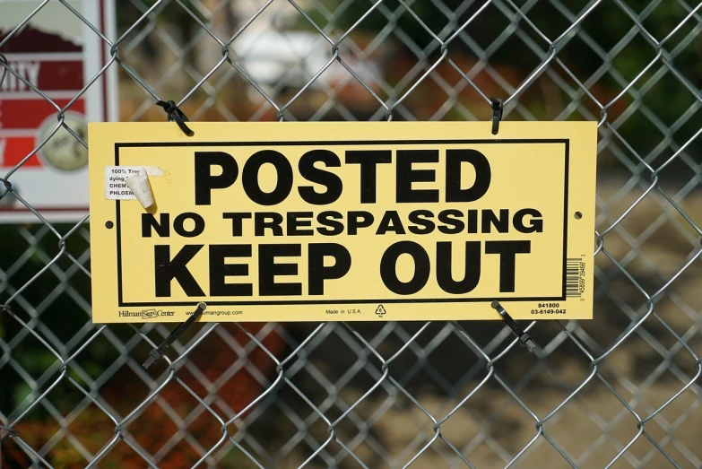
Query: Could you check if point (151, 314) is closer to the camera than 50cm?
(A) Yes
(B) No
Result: B
